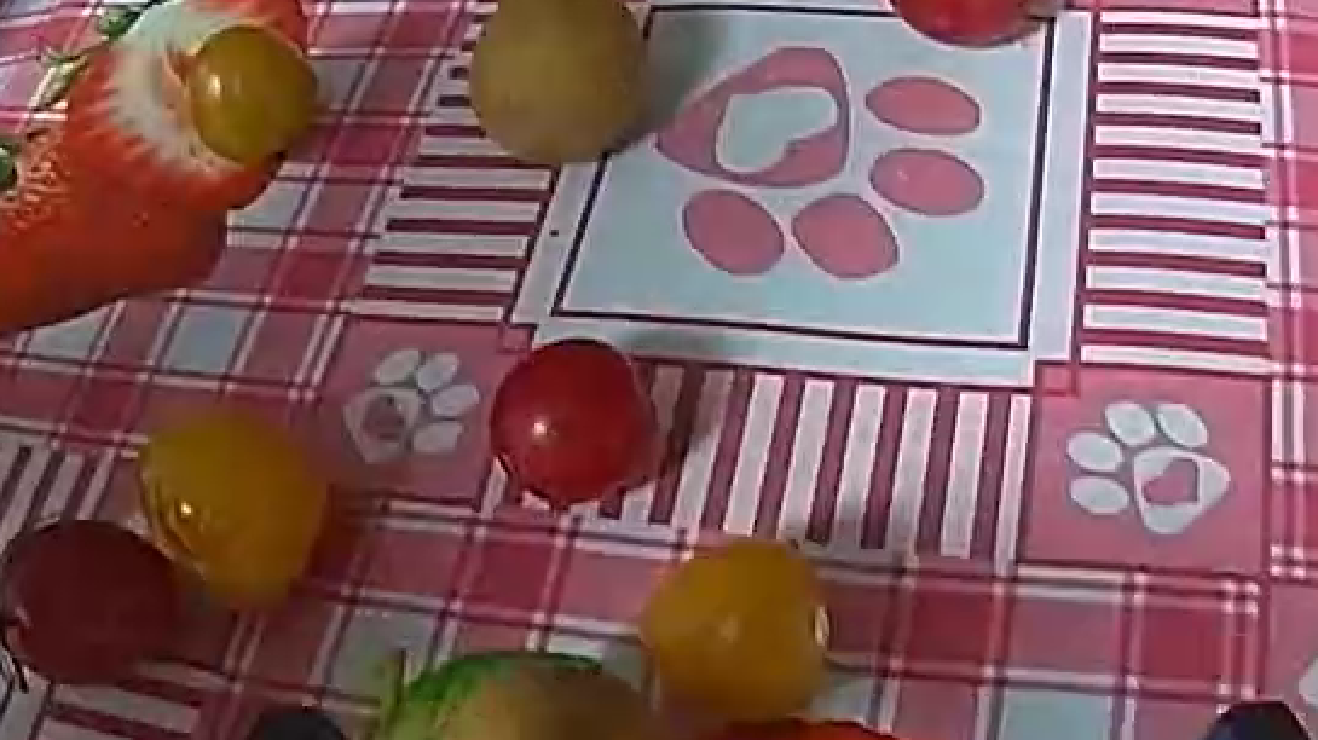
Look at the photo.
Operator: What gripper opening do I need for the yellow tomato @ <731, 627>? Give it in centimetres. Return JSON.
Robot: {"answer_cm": 2.0}
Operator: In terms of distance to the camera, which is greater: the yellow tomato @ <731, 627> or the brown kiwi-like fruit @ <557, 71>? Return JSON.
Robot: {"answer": "brown kiwi-like fruit"}
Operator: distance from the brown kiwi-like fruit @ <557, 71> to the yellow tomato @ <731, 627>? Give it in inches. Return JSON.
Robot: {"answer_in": 3.4}
